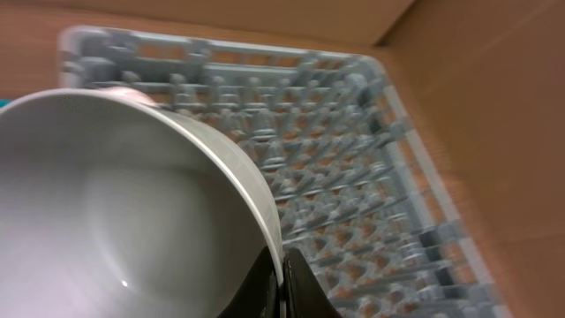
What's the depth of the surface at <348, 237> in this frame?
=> roughly 44.8 cm
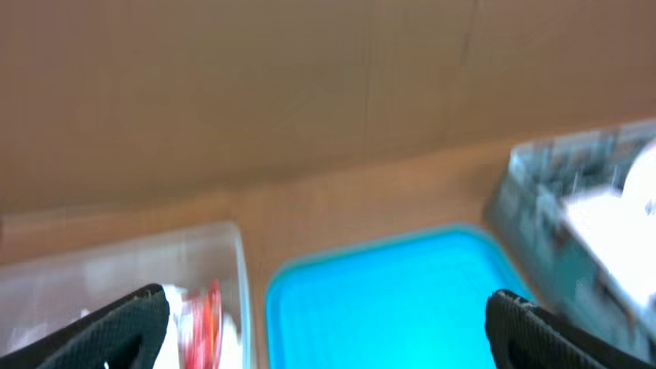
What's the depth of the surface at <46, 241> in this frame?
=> roughly 52.4 cm
